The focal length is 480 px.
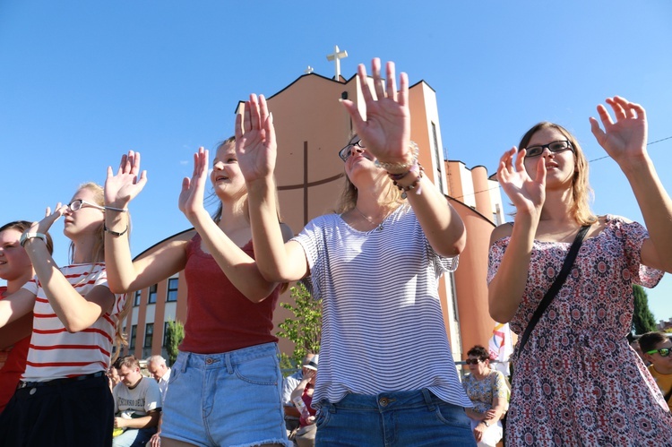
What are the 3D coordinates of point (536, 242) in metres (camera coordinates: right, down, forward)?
(0.88, 0.08, 2.13)

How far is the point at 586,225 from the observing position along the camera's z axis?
214 cm

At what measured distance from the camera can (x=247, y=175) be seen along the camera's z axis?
6.23ft

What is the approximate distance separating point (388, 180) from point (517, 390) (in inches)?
40.5

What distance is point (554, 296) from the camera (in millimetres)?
1971

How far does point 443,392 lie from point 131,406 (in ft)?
20.4

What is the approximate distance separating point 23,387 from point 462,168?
2636 centimetres

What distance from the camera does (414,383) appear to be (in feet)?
5.56

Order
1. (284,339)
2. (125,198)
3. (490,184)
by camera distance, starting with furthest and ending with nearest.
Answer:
(490,184), (284,339), (125,198)

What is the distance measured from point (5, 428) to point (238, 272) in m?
1.58

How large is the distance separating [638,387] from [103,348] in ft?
8.39

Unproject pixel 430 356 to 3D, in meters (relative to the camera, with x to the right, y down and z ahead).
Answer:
(0.34, 0.48, 1.74)

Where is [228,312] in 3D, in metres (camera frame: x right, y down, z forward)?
(-0.49, 0.40, 2.21)

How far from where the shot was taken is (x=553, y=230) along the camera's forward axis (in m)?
2.22

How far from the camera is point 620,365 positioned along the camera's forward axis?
1814 mm

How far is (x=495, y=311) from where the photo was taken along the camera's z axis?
2016mm

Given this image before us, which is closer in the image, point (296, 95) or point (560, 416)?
point (560, 416)

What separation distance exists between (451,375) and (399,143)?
0.84m

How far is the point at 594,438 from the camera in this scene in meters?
1.74

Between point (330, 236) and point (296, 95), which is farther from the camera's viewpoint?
point (296, 95)

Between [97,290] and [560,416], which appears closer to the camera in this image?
[560,416]

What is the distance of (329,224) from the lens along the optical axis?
2232mm

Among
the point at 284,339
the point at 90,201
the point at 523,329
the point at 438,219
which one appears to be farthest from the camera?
the point at 284,339
